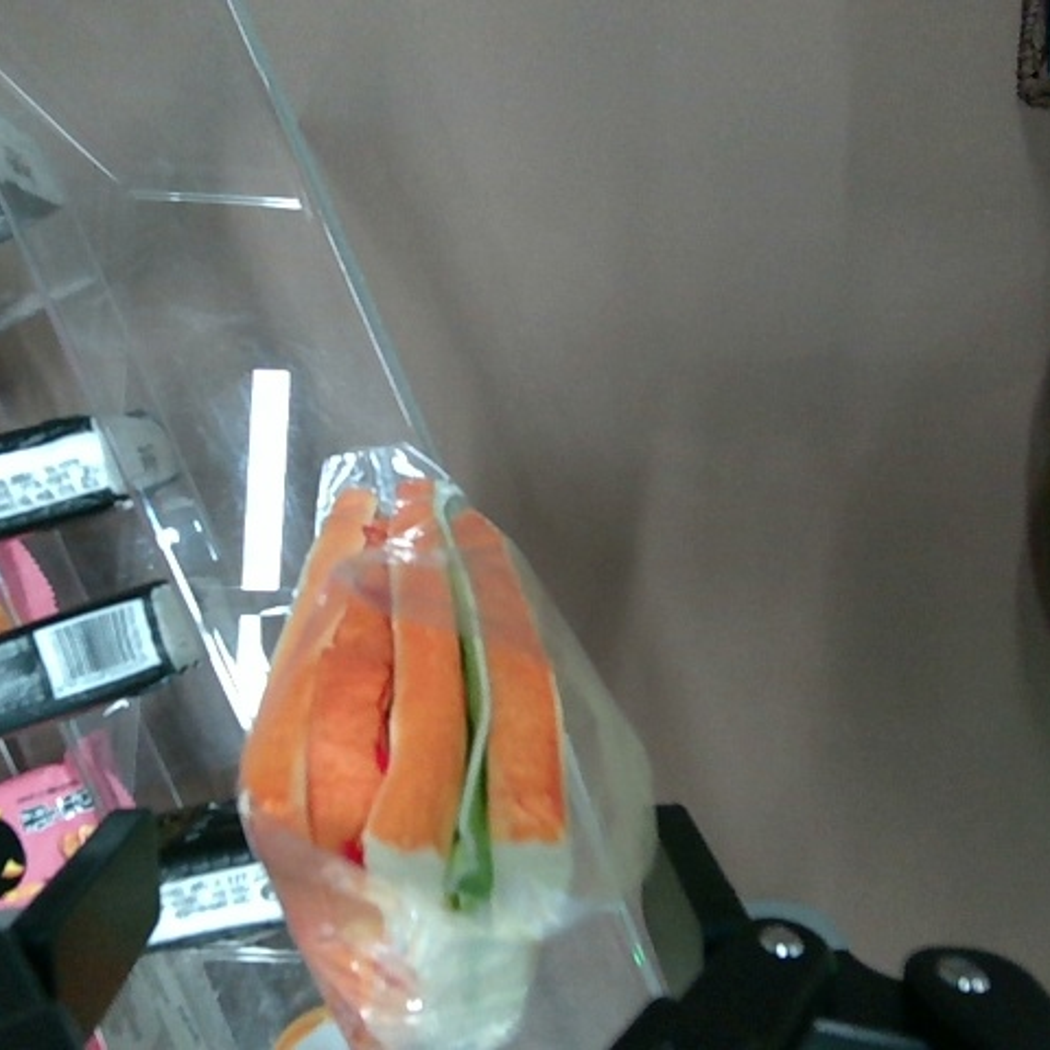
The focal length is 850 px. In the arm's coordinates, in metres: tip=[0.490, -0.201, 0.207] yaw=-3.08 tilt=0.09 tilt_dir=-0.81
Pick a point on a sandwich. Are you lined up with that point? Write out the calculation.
Sandwich: pixel (405, 722)
Going straight down, the gripper lands at: (407, 816)
Error right in the image ≈ 0.003 m
Error up in the image ≈ 0.024 m
Image right, in the arm's axes = (cos(yaw), sin(yaw)) = (cos(-3.08), sin(-3.08)) = (-0.998, -0.062)
Image up, in the arm's axes = (-sin(yaw), cos(yaw)) = (0.062, -0.998)
Move = error right × image right + error up × image up = 0.003 × (-0.998, -0.062) + 0.024 × (0.062, -0.998) = (-0.002, -0.024) m
Target = tip + move = (0.490, -0.201) + (-0.002, -0.024) = (0.488, -0.225) m
Length of the move = √((-0.002)² + (-0.024)²) = 0.024 m
Lined up (within 0.02 m)? 0.024 ≥ 0.02, so no
